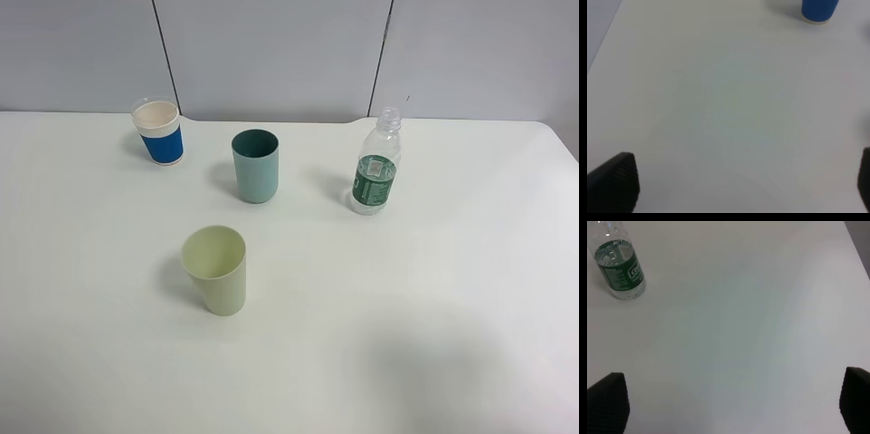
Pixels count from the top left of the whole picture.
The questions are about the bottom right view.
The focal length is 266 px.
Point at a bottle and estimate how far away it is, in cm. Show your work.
Pixel: (620, 270)
Edges: (598, 265), (634, 249)
Span in pixels = sqrt((634 - 598)^2 + (265 - 249)^2) = 39 px
Actual span ≈ 5.6 cm
Distance from the camera = focal length * actual span / span in pixels = 266 * 5.6 / 39 = 38.2 cm
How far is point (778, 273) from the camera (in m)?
0.48
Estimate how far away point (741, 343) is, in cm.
39.7
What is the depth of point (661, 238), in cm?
53.8
